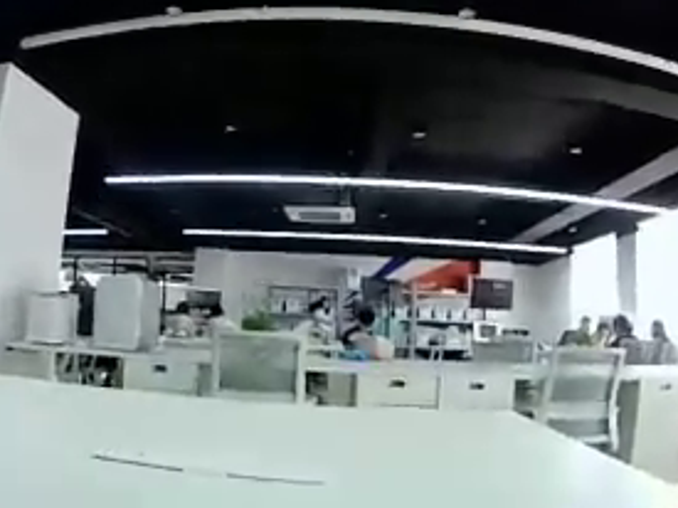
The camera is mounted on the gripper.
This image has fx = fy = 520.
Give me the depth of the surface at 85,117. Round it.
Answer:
4.0 metres
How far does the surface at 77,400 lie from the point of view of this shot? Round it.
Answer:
0.9 metres
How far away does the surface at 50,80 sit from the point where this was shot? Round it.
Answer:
3.4 metres
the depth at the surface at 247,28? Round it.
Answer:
3.0 metres
